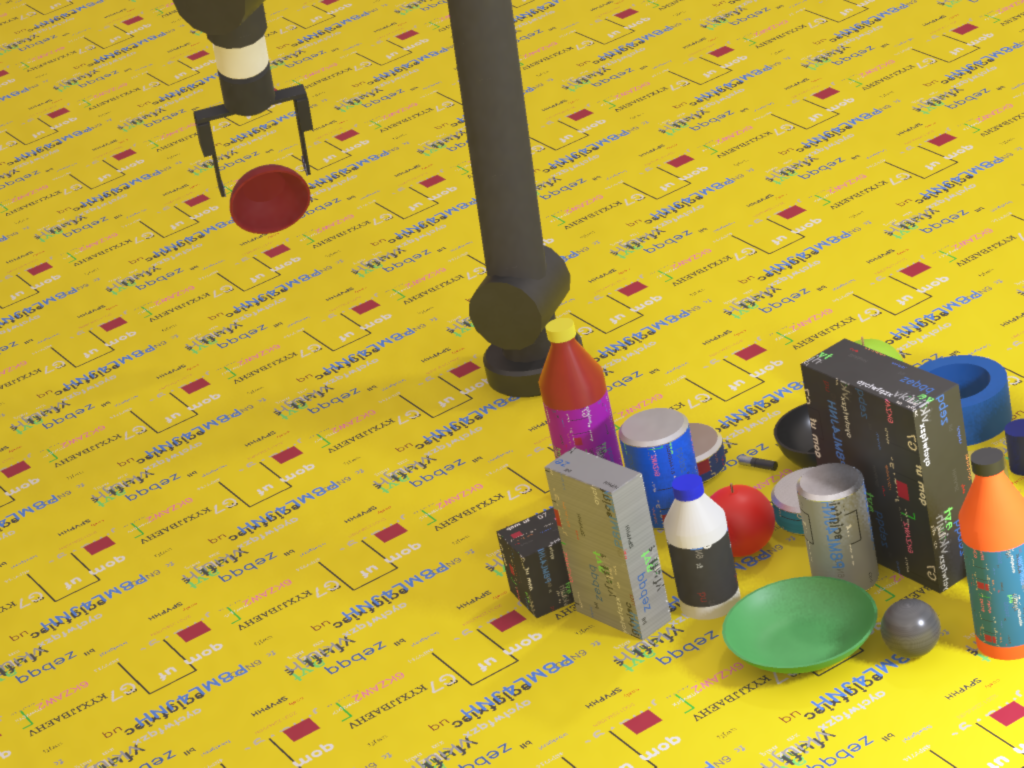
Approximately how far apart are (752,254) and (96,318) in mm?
864

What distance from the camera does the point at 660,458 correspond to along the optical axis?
2902 mm

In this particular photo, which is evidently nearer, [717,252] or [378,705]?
[378,705]

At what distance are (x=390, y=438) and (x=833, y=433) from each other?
0.646 metres

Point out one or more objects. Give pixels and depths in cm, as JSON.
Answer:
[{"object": "bottle", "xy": [994, 556], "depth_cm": 258.1}, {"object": "ball", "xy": [910, 628], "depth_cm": 263.6}]

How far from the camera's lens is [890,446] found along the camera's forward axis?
2.707 metres

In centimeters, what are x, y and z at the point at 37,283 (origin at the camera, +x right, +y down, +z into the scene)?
(-63.9, -13.5, 378.7)

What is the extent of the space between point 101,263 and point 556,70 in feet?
2.407

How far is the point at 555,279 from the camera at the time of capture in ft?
10.612

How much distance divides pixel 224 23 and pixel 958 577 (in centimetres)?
99.1

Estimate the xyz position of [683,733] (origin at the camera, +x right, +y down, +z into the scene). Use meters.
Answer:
(0.161, 0.328, 2.639)

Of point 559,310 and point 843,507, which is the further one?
point 559,310

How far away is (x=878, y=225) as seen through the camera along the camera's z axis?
345.1 cm

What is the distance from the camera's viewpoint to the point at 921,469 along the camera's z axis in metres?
2.682

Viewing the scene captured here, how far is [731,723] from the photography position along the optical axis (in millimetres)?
2638

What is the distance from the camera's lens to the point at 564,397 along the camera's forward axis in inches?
116.02

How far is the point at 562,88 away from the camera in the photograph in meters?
4.006
